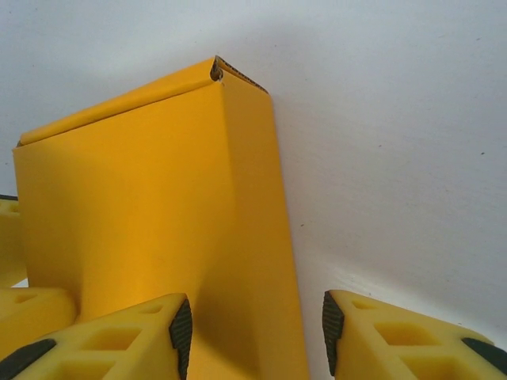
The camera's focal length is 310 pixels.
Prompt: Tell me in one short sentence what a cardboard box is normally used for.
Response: It is used for holding, storing or shipping things.

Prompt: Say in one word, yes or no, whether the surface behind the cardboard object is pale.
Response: Yes

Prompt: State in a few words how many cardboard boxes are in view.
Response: One box

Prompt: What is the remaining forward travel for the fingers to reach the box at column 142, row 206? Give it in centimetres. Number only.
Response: 2.7

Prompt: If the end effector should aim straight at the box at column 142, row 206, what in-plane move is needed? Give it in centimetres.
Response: 4.1 left, 2.0 up

